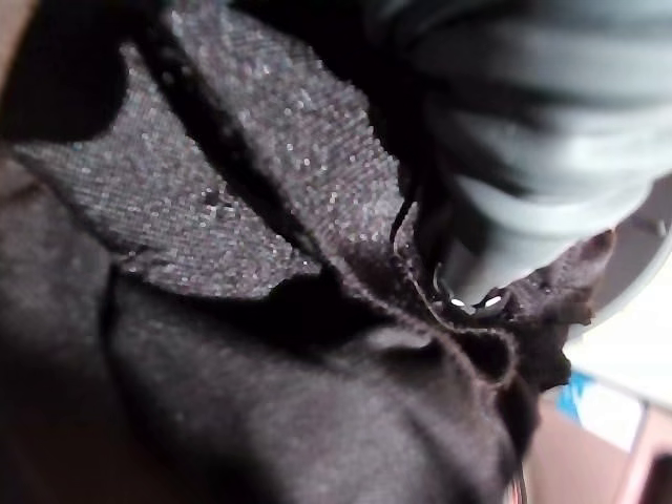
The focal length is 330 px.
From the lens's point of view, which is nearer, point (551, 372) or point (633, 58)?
point (633, 58)

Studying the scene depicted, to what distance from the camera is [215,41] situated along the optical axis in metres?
0.065

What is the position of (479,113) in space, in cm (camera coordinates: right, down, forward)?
(2.8, -3.3, 6.8)

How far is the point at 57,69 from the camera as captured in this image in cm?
7.7

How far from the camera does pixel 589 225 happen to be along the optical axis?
0.073m

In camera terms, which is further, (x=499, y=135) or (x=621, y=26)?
(x=499, y=135)

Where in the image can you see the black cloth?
(263,315)

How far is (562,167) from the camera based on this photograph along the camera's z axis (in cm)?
6.6

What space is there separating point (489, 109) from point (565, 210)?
2.8 centimetres

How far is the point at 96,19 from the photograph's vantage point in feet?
0.210

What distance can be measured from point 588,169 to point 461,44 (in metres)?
0.035

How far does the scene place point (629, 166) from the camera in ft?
0.222

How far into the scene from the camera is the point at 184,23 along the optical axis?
0.062 m

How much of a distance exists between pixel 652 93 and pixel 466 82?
38 millimetres

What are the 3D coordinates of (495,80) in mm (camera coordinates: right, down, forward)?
(28, -35, 61)

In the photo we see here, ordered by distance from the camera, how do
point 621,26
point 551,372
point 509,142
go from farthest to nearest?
1. point 551,372
2. point 509,142
3. point 621,26

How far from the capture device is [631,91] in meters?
0.059
